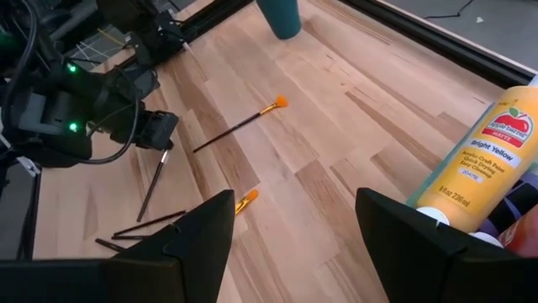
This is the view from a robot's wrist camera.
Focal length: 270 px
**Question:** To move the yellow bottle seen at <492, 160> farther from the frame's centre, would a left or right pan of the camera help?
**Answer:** left

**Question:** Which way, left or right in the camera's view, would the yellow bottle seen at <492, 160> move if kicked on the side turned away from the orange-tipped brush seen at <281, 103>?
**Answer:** left

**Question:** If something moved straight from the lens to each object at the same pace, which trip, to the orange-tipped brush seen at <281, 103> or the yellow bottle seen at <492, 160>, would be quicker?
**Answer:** the yellow bottle

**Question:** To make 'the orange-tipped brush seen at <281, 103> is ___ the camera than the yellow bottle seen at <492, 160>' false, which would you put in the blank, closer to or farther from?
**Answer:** closer to

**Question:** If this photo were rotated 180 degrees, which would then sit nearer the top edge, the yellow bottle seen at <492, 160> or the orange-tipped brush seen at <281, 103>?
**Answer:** the yellow bottle

